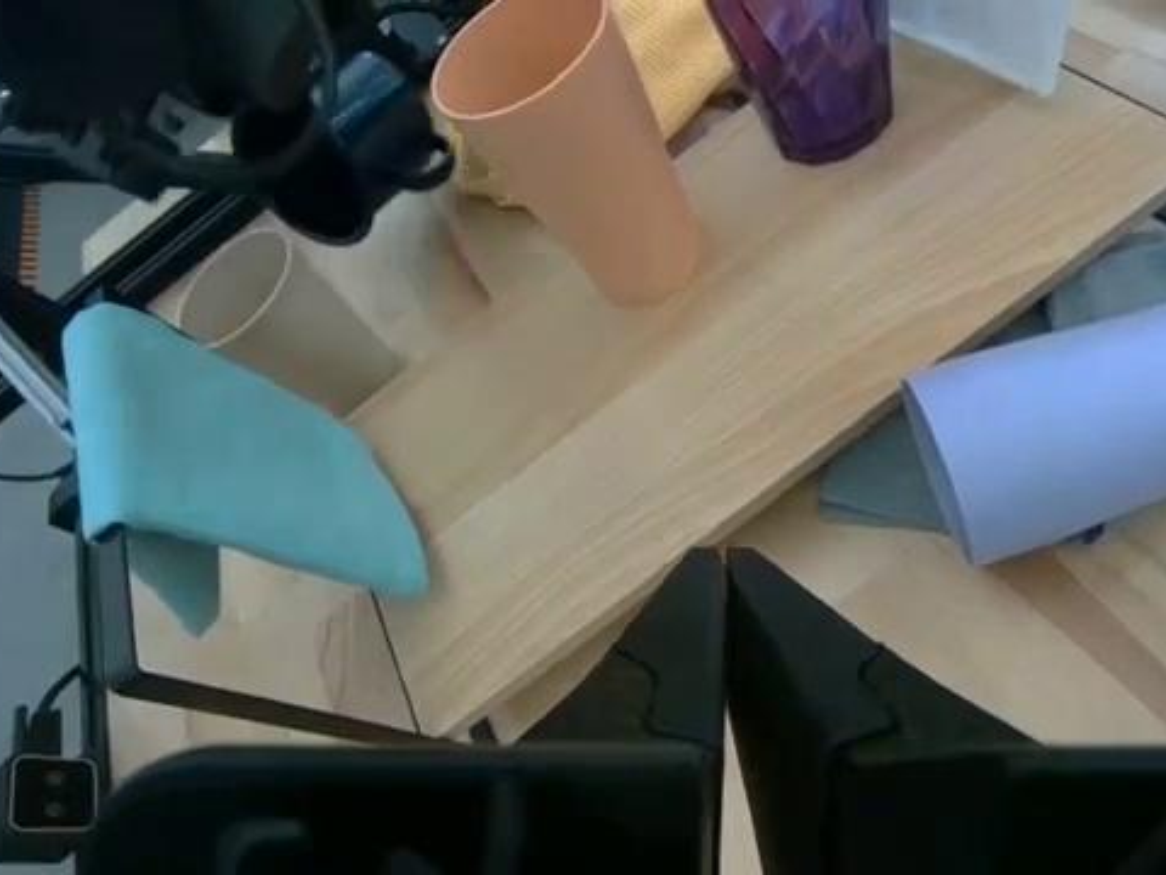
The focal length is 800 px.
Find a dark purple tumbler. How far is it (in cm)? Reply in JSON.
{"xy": [805, 44], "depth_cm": 33.6}
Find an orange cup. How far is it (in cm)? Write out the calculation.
Position in the image: (610, 222)
Endpoints: (523, 202), (643, 93)
Size in pixels = √((643 − 523)² + (202 − 93)²) = 162 px
Real size ≈ 6.6 cm
Depth = focal length × real size / size in pixels = 800 × 6.6 / 162 = 32.6 cm
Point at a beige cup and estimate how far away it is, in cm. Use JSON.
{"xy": [265, 314], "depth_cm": 40.5}
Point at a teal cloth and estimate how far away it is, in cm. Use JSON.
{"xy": [217, 465], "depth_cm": 30.1}
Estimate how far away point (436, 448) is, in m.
0.403
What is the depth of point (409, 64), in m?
0.654
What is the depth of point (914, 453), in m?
0.341
